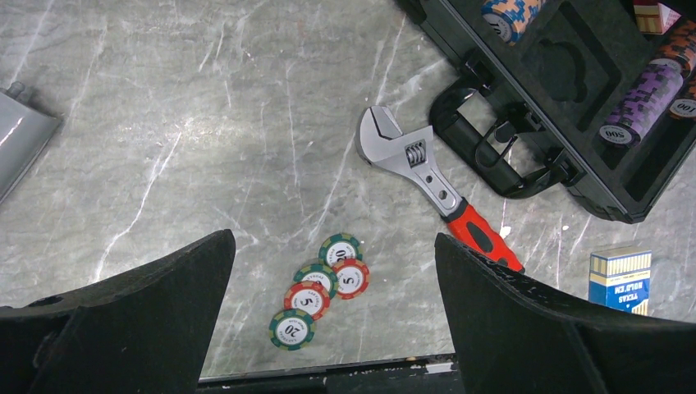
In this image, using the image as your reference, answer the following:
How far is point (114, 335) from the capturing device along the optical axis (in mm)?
73

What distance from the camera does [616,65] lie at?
30.8 centimetres

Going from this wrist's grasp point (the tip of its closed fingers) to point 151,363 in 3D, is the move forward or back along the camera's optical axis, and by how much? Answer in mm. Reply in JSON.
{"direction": "back", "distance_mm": 62}

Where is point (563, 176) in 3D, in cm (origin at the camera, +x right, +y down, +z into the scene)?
(19.7, -2.1, 32.1)

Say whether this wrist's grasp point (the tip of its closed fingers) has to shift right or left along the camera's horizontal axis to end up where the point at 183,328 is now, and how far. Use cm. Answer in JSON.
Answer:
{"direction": "left", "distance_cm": 4.3}

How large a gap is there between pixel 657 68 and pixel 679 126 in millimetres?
82

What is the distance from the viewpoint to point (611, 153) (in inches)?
13.08

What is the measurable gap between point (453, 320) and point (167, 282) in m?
0.093

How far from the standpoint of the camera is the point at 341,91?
0.299m

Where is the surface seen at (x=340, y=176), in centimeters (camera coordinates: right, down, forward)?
(-0.6, -2.0, 30.8)

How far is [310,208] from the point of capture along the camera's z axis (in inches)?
11.99

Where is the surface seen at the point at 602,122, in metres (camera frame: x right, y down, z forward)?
(0.230, -0.069, 0.314)

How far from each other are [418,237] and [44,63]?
0.319 metres

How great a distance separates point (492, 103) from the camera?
1.051ft

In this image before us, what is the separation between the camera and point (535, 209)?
37.0 cm

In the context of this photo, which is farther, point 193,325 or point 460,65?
point 460,65

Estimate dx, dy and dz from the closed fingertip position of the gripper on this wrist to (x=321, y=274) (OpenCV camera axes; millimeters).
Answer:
(-16, 48, 157)

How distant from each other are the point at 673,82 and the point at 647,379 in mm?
379

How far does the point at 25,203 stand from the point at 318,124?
0.719ft

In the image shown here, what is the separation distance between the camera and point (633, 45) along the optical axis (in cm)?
31.0

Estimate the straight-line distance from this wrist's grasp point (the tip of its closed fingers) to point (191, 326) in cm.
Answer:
6.2

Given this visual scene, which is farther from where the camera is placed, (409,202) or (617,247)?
(617,247)

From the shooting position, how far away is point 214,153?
278 mm

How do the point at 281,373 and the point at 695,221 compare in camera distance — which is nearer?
the point at 281,373

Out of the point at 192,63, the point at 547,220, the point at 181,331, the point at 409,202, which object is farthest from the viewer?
the point at 547,220

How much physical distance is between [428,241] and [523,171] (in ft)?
0.407

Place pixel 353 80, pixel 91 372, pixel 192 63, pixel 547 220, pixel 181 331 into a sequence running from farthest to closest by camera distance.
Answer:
pixel 547 220
pixel 353 80
pixel 192 63
pixel 181 331
pixel 91 372
